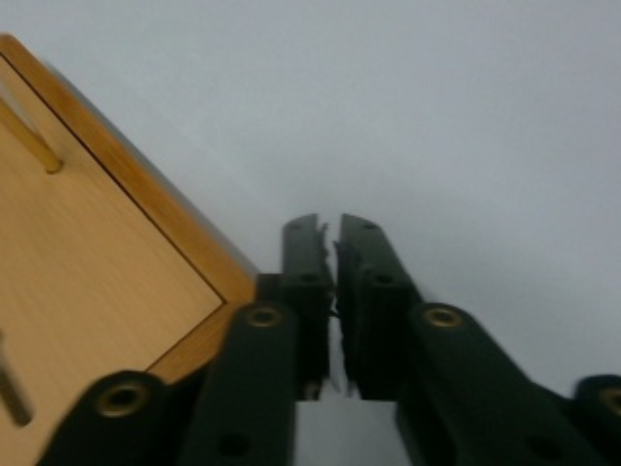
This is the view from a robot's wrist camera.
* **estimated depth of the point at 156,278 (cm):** 11.2
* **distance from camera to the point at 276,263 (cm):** 13.3
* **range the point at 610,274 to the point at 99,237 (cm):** 15.4
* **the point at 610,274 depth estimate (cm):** 13.4
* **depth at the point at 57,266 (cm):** 11.4
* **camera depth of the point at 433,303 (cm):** 7.6
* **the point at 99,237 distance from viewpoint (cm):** 11.9
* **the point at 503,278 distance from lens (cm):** 13.4
